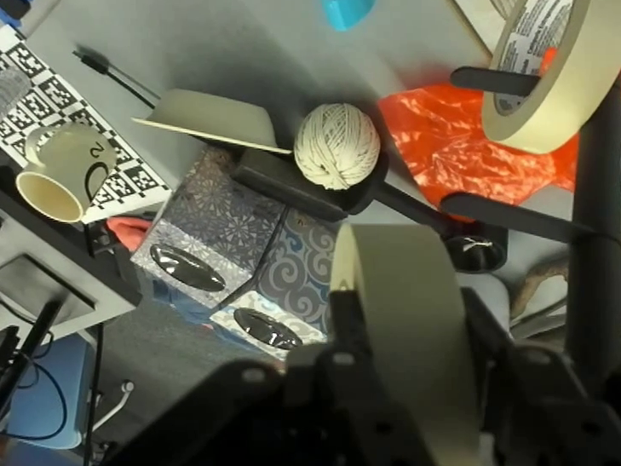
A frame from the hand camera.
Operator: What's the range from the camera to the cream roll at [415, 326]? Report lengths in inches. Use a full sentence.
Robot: The depth of the cream roll at [415, 326] is 6.1 in.
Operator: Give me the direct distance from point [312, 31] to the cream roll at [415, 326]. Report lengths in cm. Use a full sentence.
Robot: The 3D distance between point [312, 31] and the cream roll at [415, 326] comes to 45.9 cm.
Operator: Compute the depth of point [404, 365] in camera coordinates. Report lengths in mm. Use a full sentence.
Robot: Relative to the camera, point [404, 365] sits at a depth of 150 mm.
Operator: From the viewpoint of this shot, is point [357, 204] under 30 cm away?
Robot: no
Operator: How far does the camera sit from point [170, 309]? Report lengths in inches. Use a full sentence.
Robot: The range from the camera to point [170, 309] is 113.2 in.
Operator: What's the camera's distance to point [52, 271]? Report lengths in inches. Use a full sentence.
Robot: Measured from the camera, point [52, 271] is 45.1 in away.
